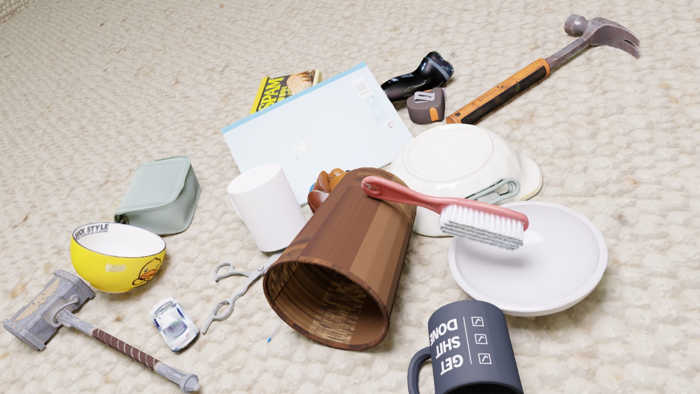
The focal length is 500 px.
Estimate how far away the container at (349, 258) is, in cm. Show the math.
Endpoints: (403, 182), (288, 324)
Actual size ~ 19.9 cm
Size in pixels = sqrt((403 - 288)**2 + (324 - 182)**2) = 183 px
Distance from the camera = focal length * actual size / size in pixels = 500 * 19.9 / 183 = 54.4 cm
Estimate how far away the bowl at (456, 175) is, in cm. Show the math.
Endpoints: (413, 229), (541, 171)
Actual size ~ 18.0 cm
Size in pixels = sqrt((541 - 413)**2 + (229 - 171)**2) = 141 px
Distance from the camera = focal length * actual size / size in pixels = 500 * 18.0 / 141 = 63.8 cm
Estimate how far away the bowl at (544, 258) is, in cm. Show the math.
Endpoints: (448, 258), (607, 258)
Actual size ~ 16.2 cm
Size in pixels = 607 - 448 = 159 px
Distance from the camera = focal length * actual size / size in pixels = 500 * 16.2 / 159 = 50.9 cm
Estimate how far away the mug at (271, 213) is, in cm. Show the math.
Endpoints: (249, 170), (287, 246)
Actual size ~ 11.3 cm
Size in pixels = sqrt((287 - 249)**2 + (246 - 170)**2) = 85 px
Distance from the camera = focal length * actual size / size in pixels = 500 * 11.3 / 85 = 66.5 cm
